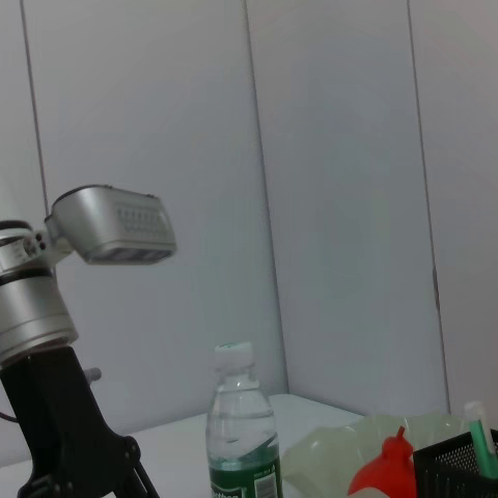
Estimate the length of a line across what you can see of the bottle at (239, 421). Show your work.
Actual size ≈ 5.3 cm
Endpoints: (208, 424), (273, 419)
Size in pixels = √((273 - 208)² + (424 - 419)²) = 65 px
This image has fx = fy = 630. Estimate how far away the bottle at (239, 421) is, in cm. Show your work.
Depth = focal length · actual size / size in pixels = 630 · 5.3 / 65 = 51.4 cm
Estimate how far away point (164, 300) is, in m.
0.975
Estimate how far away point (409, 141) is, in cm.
75.5
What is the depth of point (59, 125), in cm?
89.2
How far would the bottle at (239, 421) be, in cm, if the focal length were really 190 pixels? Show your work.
Depth = focal length · actual size / size in pixels = 190 · 5.3 / 65 = 15.5 cm
